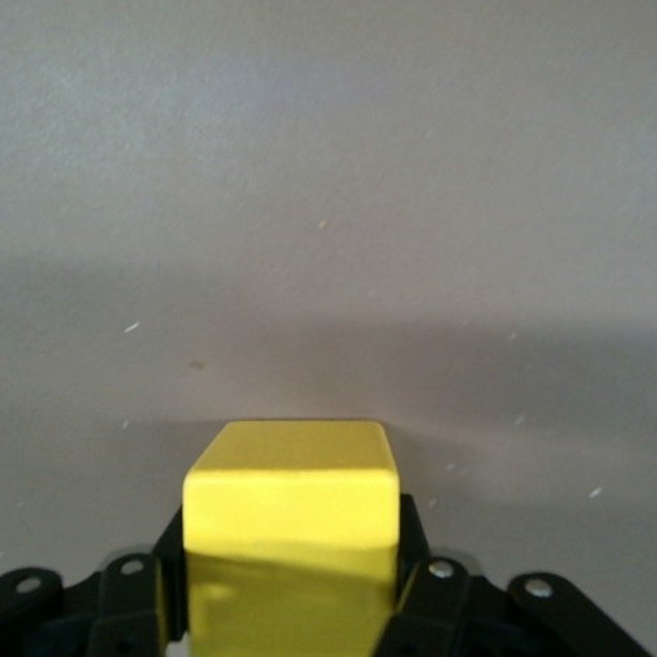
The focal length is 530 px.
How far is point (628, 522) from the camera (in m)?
0.171
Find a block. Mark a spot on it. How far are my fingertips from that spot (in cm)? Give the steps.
Where the fingertips would meet: pixel (303, 523), depth: about 16.4 cm
Block: pixel (289, 513), depth: about 12.0 cm
Ahead = object depth - fingertip depth = 12.0 - 16.4 = -4.4 cm
Right of the fingertips: about 0.0 cm
Down from the fingertips: about -1.8 cm
Total distance = sqrt(ahead^2 + right^2 + down^2) = sqrt((-4.4)^2 + 0.0^2 + (-1.8)^2) = 4.8 cm
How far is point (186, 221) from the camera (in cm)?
16.0
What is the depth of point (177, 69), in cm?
15.3
